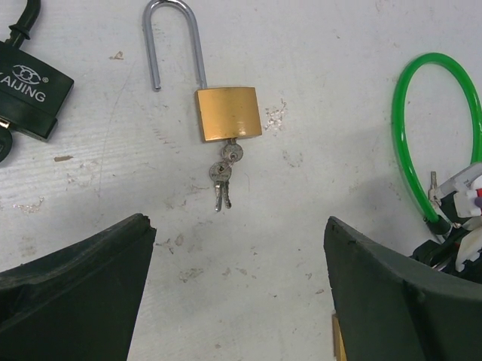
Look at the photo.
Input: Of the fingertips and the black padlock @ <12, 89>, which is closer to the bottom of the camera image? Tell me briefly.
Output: The fingertips are nearer the bottom of the camera image than the black padlock @ <12, 89>.
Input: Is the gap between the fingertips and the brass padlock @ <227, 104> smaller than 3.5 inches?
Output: no
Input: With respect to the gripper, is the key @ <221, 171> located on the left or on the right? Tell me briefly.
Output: Left for the key @ <221, 171>.
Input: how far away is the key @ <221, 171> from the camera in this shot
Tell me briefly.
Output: Close to 12 inches.
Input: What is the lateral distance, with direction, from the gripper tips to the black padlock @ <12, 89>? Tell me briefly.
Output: From here, 6 inches left.
